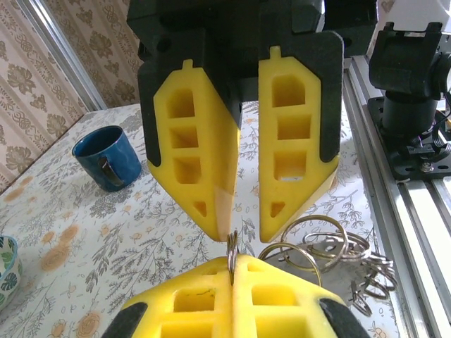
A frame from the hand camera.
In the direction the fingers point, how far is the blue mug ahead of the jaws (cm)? 32.4 cm
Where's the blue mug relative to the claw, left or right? Left
